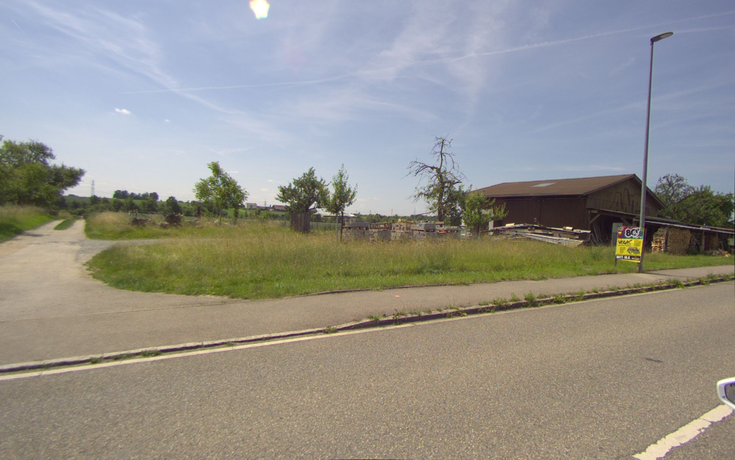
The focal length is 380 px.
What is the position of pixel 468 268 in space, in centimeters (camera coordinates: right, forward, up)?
(289, 1107, -100)

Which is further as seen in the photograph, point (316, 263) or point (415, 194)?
point (415, 194)

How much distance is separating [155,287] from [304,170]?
2377 cm

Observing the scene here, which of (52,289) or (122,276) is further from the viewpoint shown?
(122,276)

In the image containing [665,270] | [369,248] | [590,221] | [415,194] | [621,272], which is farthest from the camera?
[590,221]

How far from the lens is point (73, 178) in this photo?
57.0m

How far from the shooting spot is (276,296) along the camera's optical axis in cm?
687

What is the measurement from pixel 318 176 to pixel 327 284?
74.1ft

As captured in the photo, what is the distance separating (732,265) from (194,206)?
3197 centimetres

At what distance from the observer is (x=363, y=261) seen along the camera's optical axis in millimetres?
9893

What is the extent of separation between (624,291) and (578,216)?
25528 millimetres

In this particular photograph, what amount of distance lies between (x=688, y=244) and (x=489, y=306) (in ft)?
105

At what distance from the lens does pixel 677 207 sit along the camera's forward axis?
48.2 meters

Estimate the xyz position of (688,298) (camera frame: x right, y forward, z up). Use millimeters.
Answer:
(7497, 8870, -1484)

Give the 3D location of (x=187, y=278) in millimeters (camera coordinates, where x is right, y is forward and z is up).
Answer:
(-3810, 7854, -916)

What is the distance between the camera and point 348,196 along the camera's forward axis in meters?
17.0

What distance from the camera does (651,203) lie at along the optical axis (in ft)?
132

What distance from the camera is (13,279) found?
866cm

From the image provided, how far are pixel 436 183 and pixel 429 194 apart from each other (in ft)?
3.55

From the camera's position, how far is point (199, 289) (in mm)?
7260

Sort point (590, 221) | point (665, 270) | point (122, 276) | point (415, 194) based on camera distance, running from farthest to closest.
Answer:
point (590, 221) > point (415, 194) > point (665, 270) > point (122, 276)

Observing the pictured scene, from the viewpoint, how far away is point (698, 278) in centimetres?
1239

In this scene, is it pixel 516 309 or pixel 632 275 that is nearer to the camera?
pixel 516 309
